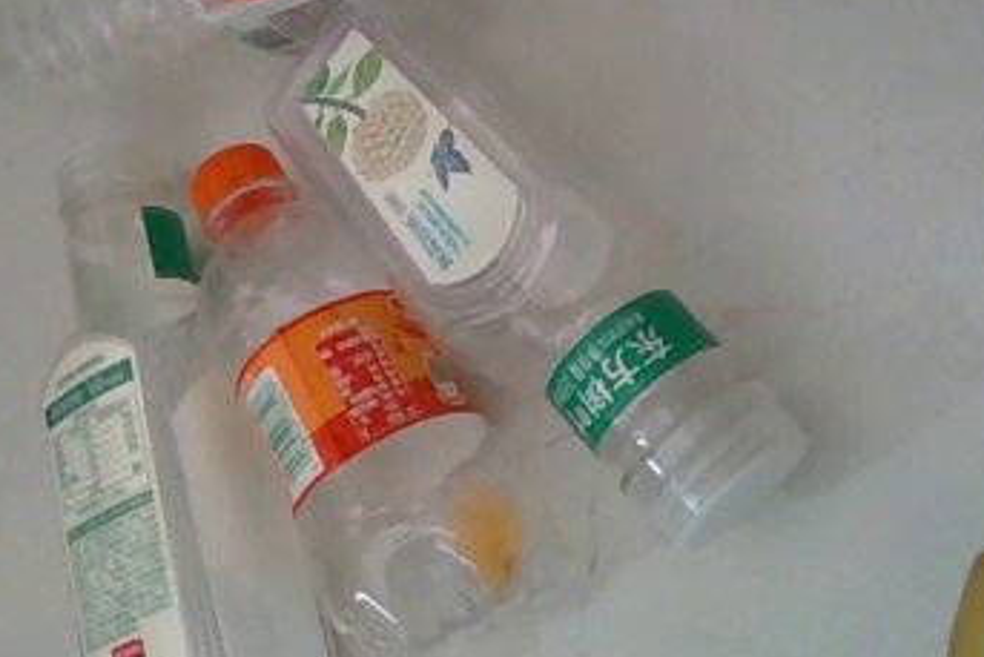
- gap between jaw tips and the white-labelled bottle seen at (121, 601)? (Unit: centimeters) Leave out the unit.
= 24
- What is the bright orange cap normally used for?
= It is used to seal the bottle so the drink doesn't spill.
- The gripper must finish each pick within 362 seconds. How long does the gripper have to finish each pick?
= 362 seconds
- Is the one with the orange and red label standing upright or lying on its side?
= It is lying on its side.
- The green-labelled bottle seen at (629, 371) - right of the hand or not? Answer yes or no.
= yes
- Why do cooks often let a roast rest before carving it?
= Resting helps the meat hold on to its juices when it is cut.
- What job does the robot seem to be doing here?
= It seems to be picking up or sorting plastic bottles.
